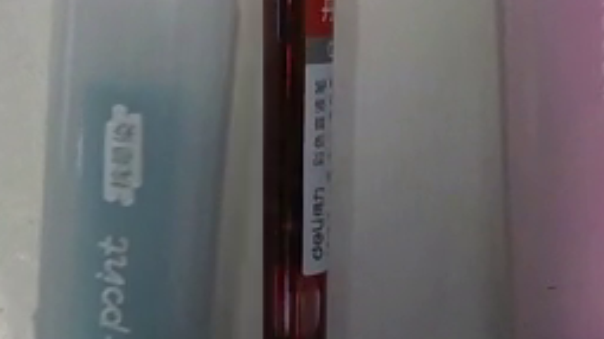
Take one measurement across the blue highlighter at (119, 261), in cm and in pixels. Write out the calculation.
Real size ≈ 2.5 cm
Edges: (42, 257), (214, 266)
Size in pixels = √((214 - 42)² + (266 - 257)²) = 172 px
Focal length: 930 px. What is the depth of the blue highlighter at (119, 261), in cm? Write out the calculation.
Distance = focal length × real size / size in pixels = 930 × 2.5 / 172 = 13.5 cm
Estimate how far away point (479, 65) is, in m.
0.132
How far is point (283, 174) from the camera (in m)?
0.127
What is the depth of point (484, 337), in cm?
14.5
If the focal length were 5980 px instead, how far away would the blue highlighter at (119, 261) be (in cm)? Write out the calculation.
Distance = focal length × real size / size in pixels = 5980 × 2.5 / 172 = 86.9 cm
